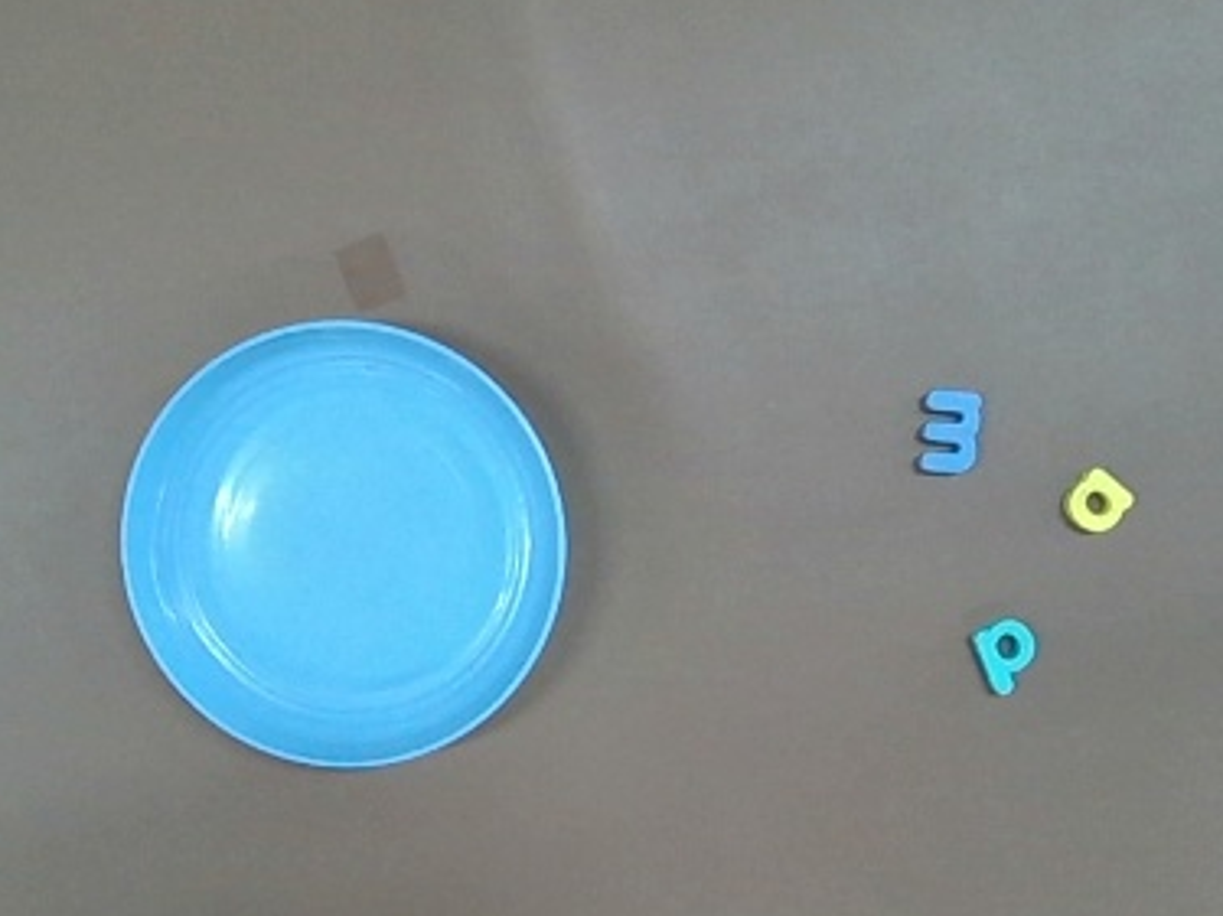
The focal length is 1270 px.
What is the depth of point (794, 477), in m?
0.573
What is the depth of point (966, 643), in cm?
57.8
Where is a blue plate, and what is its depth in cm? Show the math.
Position in the image: (340, 523)
Opposite edges: (122, 542), (565, 542)
Apparent size = 565 - 122 = 443 px
Physical size: about 19.7 cm
Depth = focal length * physical size / apparent size = 1270 * 19.7 / 443 = 56.5 cm
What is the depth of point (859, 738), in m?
0.584
